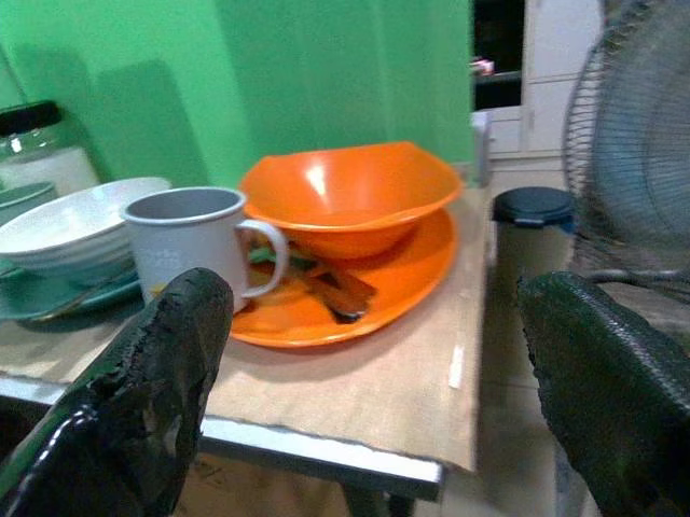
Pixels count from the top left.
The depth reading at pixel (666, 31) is 45.8 centimetres.
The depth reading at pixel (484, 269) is 32.4 centimetres.
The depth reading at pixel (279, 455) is 22.1 centimetres.
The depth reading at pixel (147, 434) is 6.2 centimetres.
